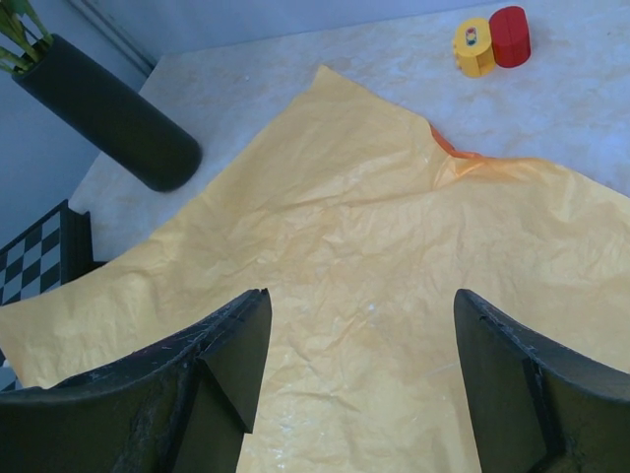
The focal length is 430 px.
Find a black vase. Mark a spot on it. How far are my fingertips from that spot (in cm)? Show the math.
Where the fingertips would meet: at (358, 298), depth ≈ 14.9 cm
Black vase: at (73, 86), depth ≈ 47.8 cm
Ahead = object depth - fingertip depth = 47.8 - 14.9 = 32.9 cm
Right of the fingertips ≈ -33.4 cm
Down from the fingertips ≈ -19.4 cm
Straight-line distance = √(ahead² + right² + down²) = √(32.9² + (-33.4)² + (-19.4)²) = 50.7 cm
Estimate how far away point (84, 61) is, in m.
0.487
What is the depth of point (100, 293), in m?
0.513
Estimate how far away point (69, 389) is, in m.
0.066
